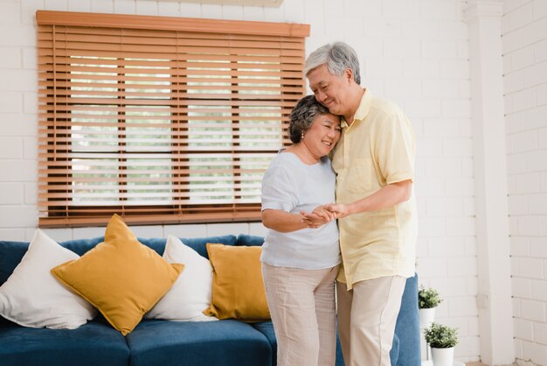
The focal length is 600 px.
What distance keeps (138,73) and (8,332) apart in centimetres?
194

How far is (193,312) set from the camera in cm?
340

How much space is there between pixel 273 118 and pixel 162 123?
0.80 m

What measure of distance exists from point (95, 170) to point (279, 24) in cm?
166

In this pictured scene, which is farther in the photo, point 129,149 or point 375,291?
point 129,149

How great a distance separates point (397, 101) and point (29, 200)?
9.01 ft

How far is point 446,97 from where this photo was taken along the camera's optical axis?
473 centimetres

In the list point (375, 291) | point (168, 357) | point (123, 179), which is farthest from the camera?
point (123, 179)

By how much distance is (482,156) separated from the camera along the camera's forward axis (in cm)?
461

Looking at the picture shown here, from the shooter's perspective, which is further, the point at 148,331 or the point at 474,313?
the point at 474,313

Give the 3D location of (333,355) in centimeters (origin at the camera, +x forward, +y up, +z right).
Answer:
(253, -72, 25)

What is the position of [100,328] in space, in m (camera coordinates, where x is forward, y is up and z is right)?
(3.12, -0.75, -0.90)

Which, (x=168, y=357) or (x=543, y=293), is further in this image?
(x=543, y=293)

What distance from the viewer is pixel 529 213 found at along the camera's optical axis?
4395 mm

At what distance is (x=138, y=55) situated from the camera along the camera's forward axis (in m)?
4.20

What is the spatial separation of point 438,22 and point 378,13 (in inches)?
19.5

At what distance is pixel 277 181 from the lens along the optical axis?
2.39m

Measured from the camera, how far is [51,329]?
3072mm

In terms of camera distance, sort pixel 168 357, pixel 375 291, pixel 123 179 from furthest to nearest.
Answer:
pixel 123 179 > pixel 168 357 > pixel 375 291

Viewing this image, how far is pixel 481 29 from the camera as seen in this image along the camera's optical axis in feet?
15.2

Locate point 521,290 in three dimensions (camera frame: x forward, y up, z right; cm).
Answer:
(446, -79, 183)

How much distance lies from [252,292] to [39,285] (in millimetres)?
1153

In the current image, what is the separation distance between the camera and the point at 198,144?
4.29m
